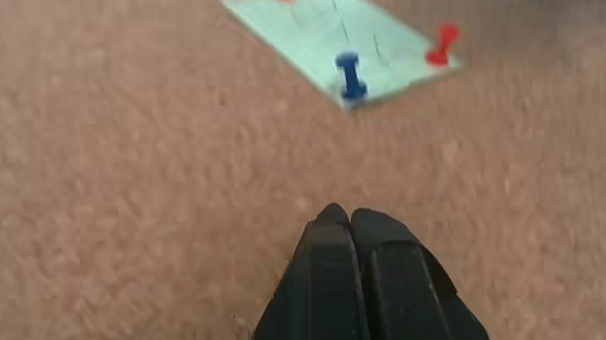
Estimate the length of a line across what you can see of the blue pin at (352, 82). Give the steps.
Actual size ≈ 1.5 cm
Opposite edges: (345, 51), (356, 100)
Apparent size = √((356 - 345)² + (100 - 51)²) = 50 px
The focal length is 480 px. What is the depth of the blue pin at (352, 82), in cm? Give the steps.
Depth = focal length · actual size / apparent size = 480 · 1.5 / 50 = 14.4 cm
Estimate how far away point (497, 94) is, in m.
0.149
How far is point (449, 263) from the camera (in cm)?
10.5
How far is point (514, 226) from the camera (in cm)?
11.3
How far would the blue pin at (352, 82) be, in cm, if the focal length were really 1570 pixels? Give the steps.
Depth = focal length · actual size / apparent size = 1570 · 1.5 / 50 = 47.1 cm
